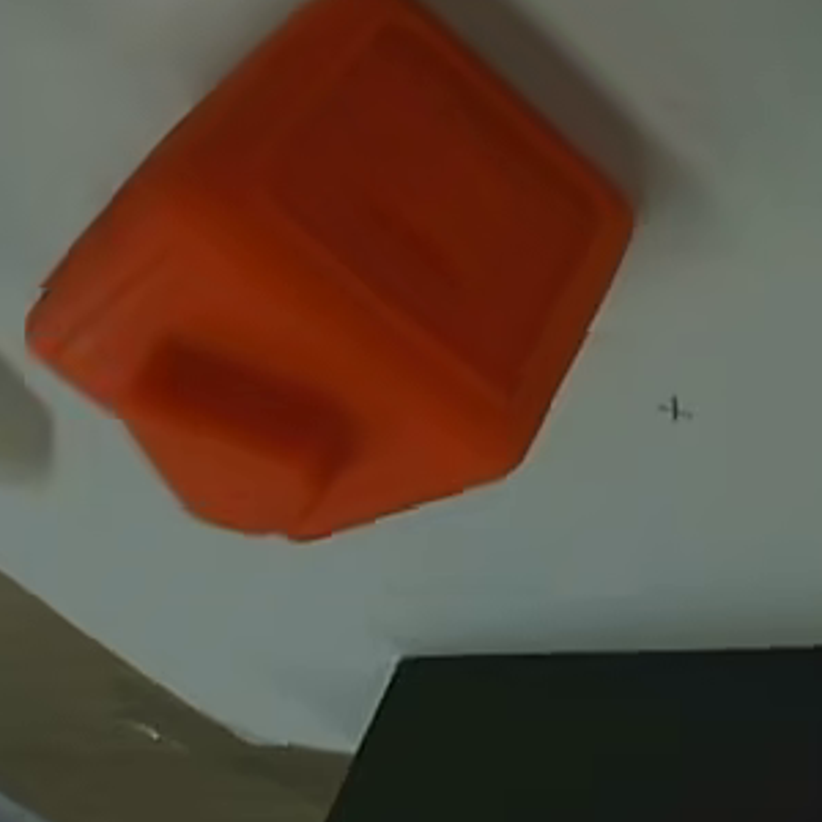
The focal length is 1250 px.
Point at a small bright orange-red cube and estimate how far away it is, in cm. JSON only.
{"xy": [338, 289], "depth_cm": 11.0}
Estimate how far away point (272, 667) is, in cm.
31.7
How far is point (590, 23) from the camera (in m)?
0.117
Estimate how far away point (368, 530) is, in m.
0.233
